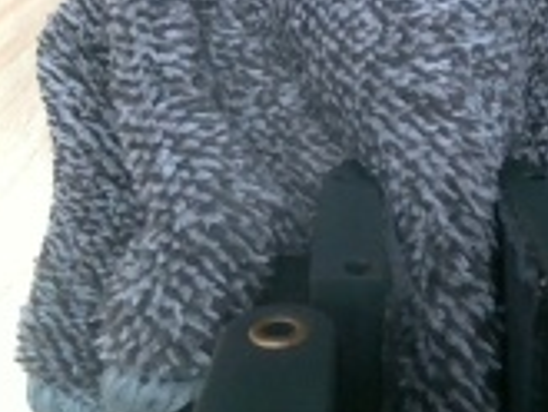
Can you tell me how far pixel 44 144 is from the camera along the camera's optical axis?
0.433 ft

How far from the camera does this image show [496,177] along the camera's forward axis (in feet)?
0.274

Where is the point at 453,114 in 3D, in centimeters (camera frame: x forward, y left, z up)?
(8.2, -2.1, 1.1)

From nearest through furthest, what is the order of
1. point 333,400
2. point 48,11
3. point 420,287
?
point 333,400, point 420,287, point 48,11

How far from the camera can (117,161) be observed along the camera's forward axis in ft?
0.324

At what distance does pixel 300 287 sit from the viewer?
84 mm

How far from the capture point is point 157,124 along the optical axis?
9.1 centimetres

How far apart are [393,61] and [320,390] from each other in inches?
1.62

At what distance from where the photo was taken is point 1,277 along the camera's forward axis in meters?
0.128

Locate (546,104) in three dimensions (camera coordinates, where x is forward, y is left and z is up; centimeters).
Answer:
(9.3, -3.7, 1.4)

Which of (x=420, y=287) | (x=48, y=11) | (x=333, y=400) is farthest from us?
(x=48, y=11)

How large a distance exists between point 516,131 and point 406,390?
3.6cm

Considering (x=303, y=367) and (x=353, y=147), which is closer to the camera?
(x=303, y=367)

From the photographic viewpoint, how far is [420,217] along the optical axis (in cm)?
8.2

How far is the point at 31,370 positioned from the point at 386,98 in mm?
58

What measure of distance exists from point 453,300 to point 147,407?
0.039 m

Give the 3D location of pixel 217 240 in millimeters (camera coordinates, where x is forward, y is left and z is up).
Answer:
(87, 6, -4)

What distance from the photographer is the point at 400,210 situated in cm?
8.3

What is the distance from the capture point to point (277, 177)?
3.65 inches

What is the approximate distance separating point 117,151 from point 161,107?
0.036 ft

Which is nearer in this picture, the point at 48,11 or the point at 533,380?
the point at 533,380

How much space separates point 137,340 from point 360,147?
3.5 centimetres
